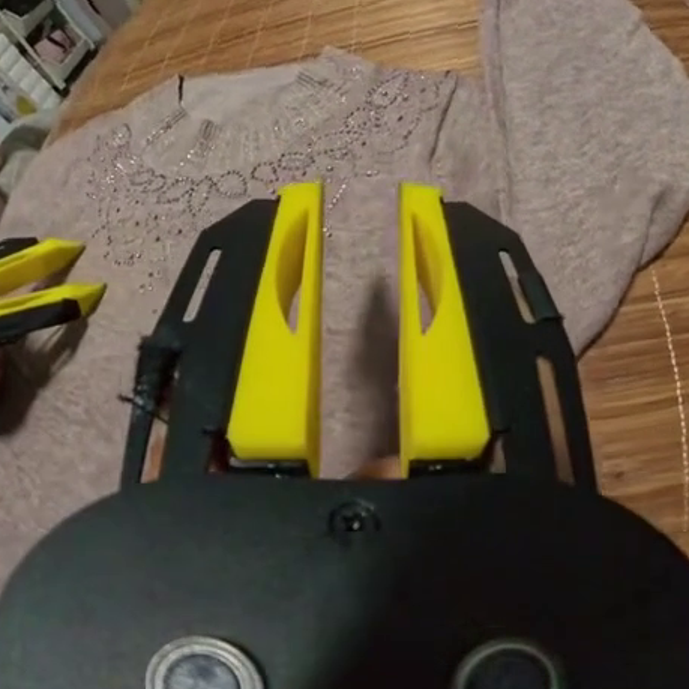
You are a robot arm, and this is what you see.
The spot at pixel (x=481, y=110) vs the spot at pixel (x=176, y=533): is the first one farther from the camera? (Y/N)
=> Y
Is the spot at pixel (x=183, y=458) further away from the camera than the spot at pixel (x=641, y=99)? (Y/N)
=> N
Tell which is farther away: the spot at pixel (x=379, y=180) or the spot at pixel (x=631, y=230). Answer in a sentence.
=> Between the spot at pixel (x=379, y=180) and the spot at pixel (x=631, y=230), the object deeper in the scene is the spot at pixel (x=379, y=180).
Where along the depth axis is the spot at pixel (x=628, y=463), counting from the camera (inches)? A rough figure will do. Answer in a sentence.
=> Looking through the camera, the spot at pixel (x=628, y=463) is about 7 inches away.
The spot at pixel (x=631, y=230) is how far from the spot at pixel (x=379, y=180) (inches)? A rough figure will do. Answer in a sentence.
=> The spot at pixel (x=631, y=230) lies at a distance from the spot at pixel (x=379, y=180) of about 6 inches.
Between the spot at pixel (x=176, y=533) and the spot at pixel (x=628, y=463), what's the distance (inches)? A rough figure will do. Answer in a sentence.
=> A straight line from the spot at pixel (x=176, y=533) to the spot at pixel (x=628, y=463) would be 8 inches long.
